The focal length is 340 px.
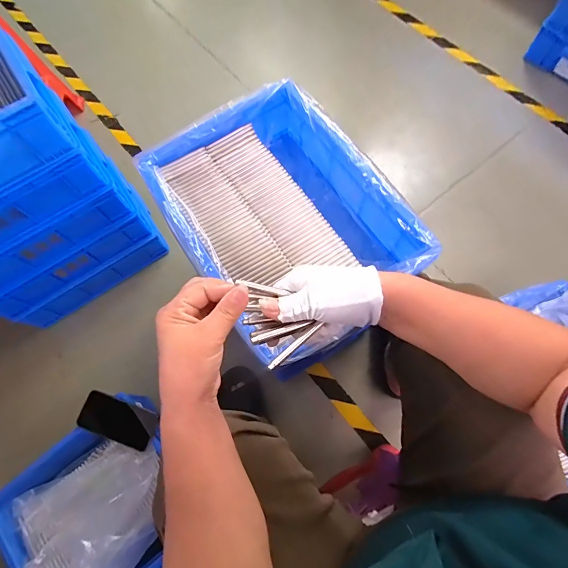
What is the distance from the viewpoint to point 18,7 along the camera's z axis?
1291 mm

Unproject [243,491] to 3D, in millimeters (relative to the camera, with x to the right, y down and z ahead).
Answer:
(-38, 194, 316)

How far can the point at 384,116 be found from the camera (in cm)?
112.2

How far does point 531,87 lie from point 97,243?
1.375m

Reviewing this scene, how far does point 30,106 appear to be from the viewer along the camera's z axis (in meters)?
0.490

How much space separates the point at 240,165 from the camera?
1.945ft

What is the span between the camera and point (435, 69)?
1.072m

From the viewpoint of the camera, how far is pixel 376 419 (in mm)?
797

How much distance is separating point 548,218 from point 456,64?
0.550 meters

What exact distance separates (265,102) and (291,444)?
703 millimetres

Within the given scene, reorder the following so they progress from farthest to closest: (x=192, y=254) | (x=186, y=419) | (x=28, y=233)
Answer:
(x=28, y=233) > (x=192, y=254) > (x=186, y=419)

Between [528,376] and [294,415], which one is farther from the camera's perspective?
[294,415]

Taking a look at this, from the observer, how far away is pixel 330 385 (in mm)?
822

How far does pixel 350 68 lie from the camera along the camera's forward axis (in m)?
1.241

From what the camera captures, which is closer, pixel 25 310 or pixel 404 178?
pixel 25 310

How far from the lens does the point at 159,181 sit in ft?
1.781

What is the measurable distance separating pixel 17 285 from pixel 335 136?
73.5 centimetres

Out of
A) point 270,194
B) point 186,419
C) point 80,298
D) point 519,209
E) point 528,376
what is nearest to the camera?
point 186,419

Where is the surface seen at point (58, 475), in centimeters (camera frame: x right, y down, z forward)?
(-47.1, 40.1, 70.7)

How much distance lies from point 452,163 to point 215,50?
1148 mm

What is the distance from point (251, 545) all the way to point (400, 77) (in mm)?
1262

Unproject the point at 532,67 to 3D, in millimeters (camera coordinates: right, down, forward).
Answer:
(784, -682, 1093)

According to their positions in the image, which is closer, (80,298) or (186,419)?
(186,419)
